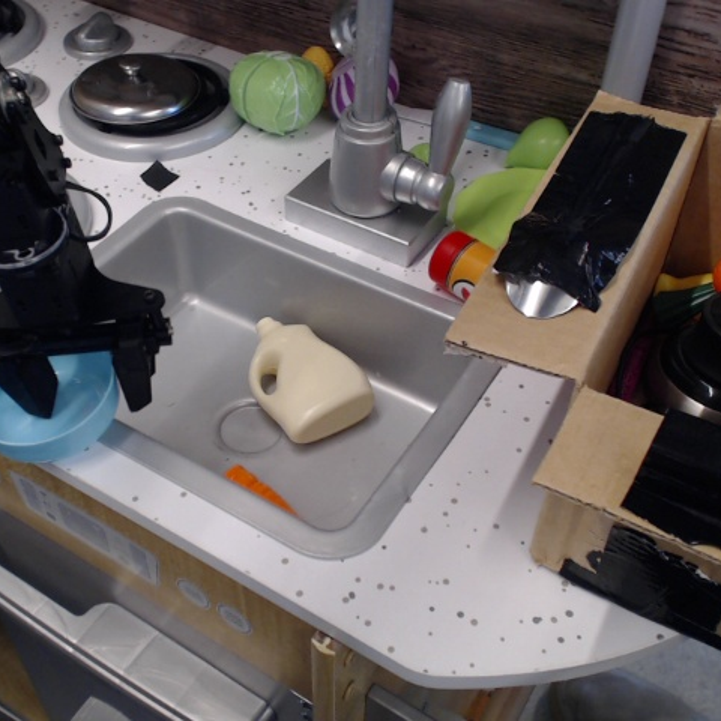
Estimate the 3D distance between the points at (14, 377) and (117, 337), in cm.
5.6
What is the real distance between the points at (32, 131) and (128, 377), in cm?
13.1
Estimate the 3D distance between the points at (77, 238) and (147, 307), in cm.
4.7
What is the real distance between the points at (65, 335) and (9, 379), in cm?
3.4
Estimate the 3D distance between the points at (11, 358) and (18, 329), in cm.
2.0
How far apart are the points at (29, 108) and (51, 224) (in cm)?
5.4
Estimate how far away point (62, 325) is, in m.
0.416
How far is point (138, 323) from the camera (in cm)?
43.0
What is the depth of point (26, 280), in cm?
39.5
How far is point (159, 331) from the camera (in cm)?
43.4
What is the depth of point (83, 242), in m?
0.431
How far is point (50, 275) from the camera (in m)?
0.393
